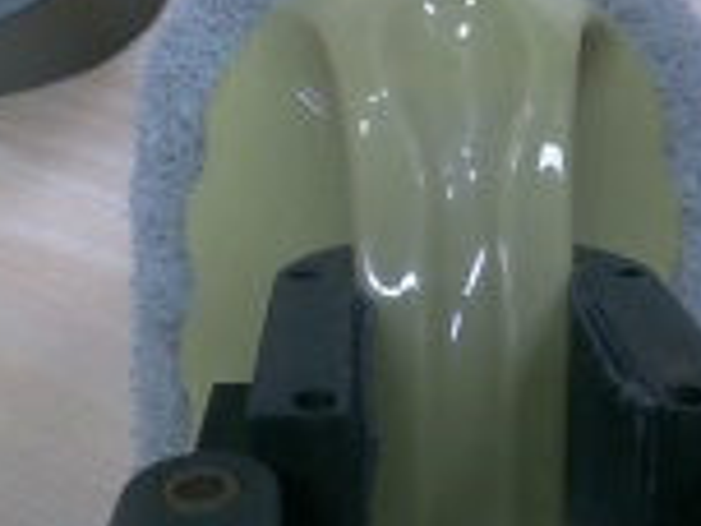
Q: Give the depth of the scrubbing brush near (431, 182) relative to the camera. [m] Digits only.
A: 0.096
Q: does the camera sit more than 0.2 meters from the point at (408, 200)
(Y/N)
A: N
Q: Let me know whether the point at (242, 292) is farther from the camera than 0.07 meters. (Y/N)
A: Y
Q: Could you estimate how far the point at (274, 186) is from the camera in m? Digits only.
A: 0.134
Q: From where this photo was taken, how far away is the point at (302, 66) in m? Digits only.
A: 0.127
Q: How far into the scene is the point at (537, 445), counting from the camera in m? Digits only.
A: 0.094
Q: Check whether the distance from the camera to the point at (242, 339) is below 0.24 meters. (Y/N)
A: Y
Q: Guess how far the point at (657, 514) is from the lens. [m] Digits only.
A: 0.077
